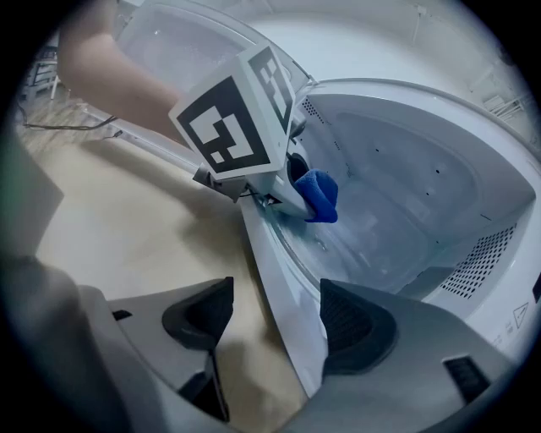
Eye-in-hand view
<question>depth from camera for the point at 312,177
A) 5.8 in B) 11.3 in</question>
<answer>A)</answer>
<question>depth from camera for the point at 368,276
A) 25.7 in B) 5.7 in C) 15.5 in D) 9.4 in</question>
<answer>D)</answer>
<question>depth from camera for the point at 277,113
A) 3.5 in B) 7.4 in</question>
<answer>A)</answer>
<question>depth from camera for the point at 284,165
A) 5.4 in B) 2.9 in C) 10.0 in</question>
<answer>A)</answer>
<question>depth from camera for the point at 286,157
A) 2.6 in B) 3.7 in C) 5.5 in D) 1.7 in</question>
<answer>C)</answer>
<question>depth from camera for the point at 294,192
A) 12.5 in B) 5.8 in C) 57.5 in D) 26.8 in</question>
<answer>B)</answer>
